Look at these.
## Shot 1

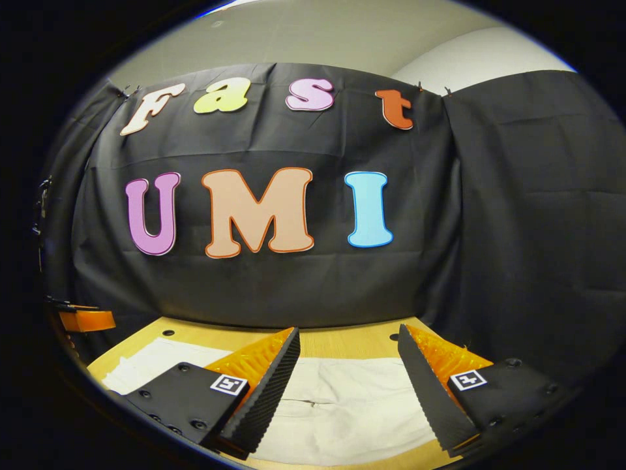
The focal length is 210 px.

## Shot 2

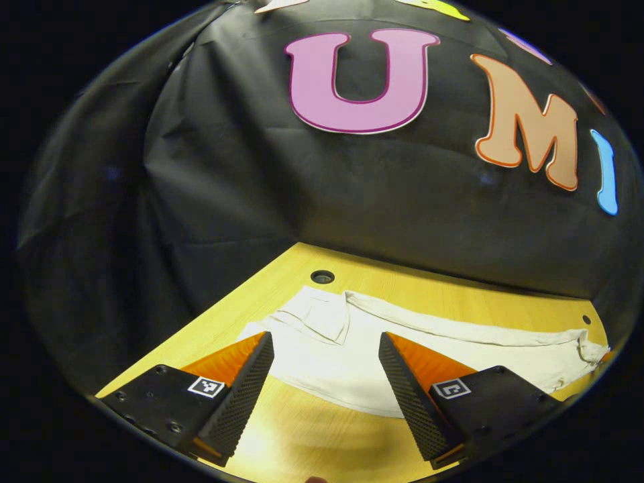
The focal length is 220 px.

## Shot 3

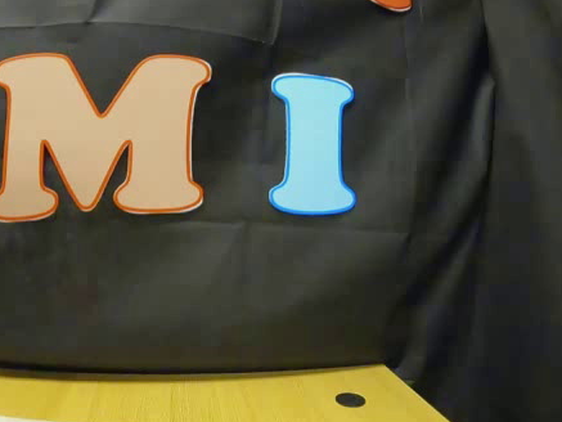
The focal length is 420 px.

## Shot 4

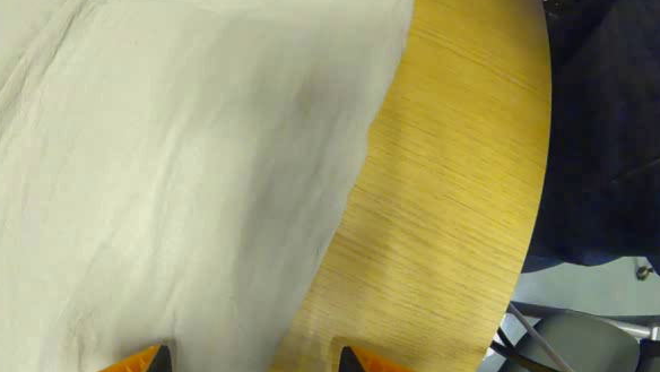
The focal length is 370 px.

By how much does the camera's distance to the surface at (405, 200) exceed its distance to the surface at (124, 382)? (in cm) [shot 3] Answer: 17.2
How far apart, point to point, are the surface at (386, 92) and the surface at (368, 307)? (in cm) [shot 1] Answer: 106.0
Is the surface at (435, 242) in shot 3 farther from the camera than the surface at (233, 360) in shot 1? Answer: Yes.
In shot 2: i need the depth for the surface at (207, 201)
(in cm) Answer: 50.7
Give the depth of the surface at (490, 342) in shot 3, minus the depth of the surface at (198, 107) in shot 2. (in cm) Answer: 42.8
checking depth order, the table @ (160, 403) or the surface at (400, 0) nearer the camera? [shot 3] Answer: table @ (160, 403)
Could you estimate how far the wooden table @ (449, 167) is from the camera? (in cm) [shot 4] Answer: 17.2
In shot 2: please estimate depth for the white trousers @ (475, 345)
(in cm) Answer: 25.4
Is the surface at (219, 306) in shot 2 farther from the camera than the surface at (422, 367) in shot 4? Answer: Yes.
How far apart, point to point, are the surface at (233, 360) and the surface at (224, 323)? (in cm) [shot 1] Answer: 67.7
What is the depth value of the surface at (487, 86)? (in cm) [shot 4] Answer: 18.7
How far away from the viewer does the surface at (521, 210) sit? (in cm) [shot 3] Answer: 78.9
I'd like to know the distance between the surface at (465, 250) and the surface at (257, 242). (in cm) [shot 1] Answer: 81.9
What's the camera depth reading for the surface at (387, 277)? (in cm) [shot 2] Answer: 46.7
